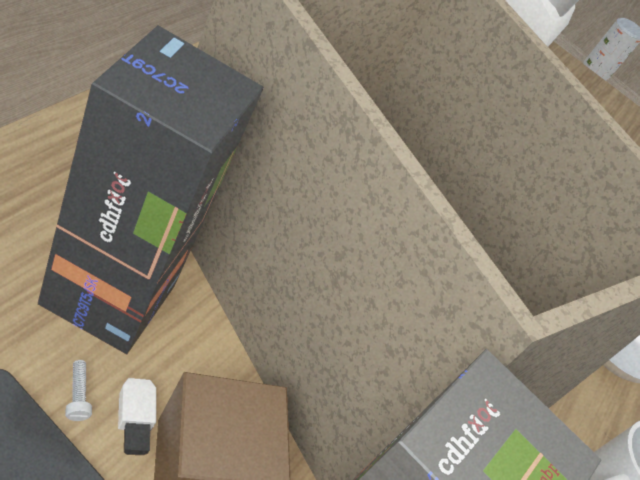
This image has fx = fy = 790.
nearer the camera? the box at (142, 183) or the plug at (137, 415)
the box
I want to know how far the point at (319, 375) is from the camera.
~0.497 m
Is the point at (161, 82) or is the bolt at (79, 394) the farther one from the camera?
the bolt at (79, 394)
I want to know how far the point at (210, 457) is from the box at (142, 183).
~0.153 m
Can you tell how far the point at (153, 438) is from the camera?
~0.496 m
